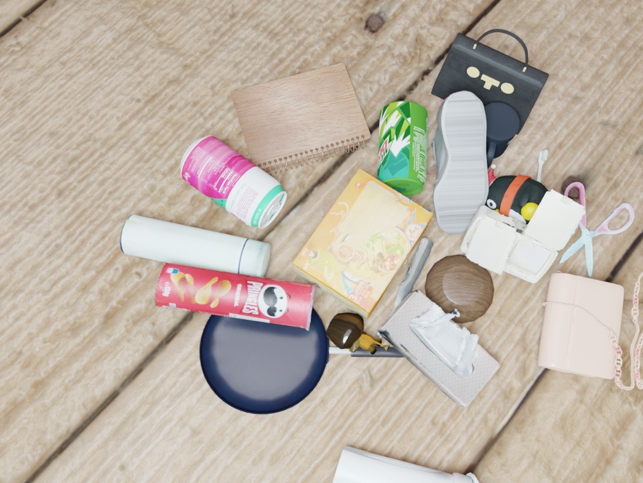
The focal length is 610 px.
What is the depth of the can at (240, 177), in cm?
100.9
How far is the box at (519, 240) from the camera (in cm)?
94.1
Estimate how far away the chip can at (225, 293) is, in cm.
93.9
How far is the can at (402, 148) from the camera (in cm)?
104.6
